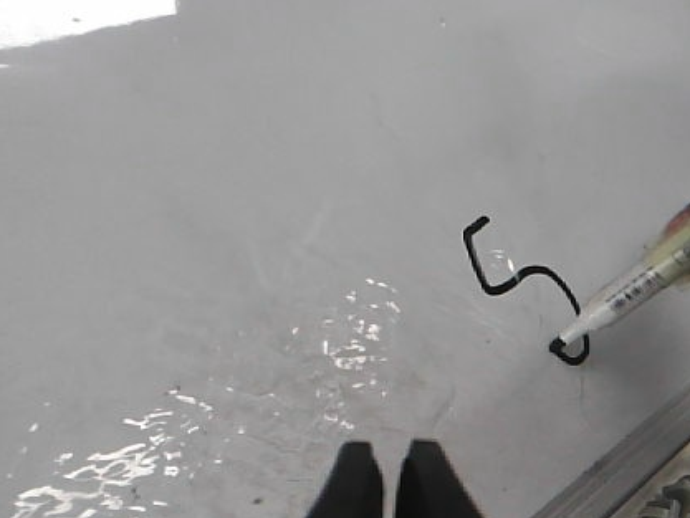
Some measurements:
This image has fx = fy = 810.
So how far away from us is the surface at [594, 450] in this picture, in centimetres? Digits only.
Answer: 35.0
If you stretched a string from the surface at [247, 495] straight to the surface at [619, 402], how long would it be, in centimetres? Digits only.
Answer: 18.9
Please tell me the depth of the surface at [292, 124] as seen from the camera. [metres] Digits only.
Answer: 0.306
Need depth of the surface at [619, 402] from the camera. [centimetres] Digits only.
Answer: 36.7
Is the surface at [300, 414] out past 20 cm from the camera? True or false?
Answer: True
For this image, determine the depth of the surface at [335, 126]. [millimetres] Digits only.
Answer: 317
